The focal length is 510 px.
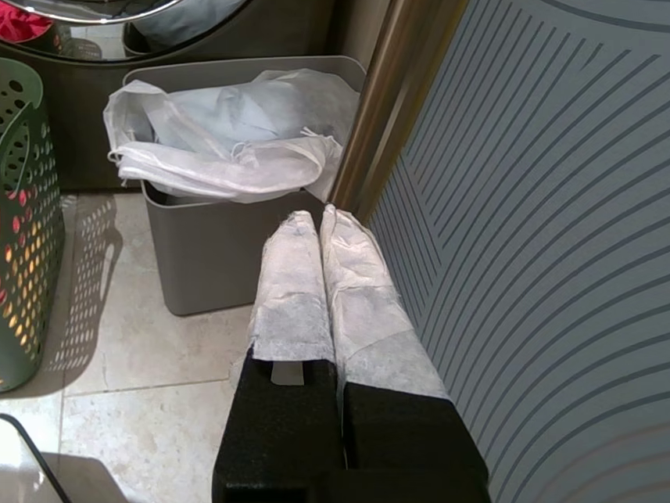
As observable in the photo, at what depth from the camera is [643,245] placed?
247 millimetres

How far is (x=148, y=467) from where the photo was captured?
657 mm

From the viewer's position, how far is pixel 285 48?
74.9cm

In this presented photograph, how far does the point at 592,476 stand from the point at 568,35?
0.234 metres

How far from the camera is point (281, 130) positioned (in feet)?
2.053

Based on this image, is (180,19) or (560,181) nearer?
(560,181)

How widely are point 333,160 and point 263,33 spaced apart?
0.285 metres

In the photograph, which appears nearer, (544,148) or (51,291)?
(544,148)

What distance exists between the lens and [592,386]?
0.918 feet

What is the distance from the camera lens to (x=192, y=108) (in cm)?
60.6

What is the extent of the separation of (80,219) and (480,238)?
73.9cm

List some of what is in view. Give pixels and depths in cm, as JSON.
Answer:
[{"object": "striped panel", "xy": [596, 197], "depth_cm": 27.1}]

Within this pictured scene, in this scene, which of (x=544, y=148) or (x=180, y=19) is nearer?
(x=544, y=148)

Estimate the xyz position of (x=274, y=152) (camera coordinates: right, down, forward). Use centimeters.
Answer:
(-6.8, -11.0, 55.2)

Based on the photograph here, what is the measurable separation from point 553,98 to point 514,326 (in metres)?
0.139

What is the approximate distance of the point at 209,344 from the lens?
77.9 centimetres

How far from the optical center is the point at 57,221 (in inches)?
28.54

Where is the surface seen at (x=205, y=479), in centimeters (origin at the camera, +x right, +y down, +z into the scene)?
(-17.7, 30.8, 66.9)
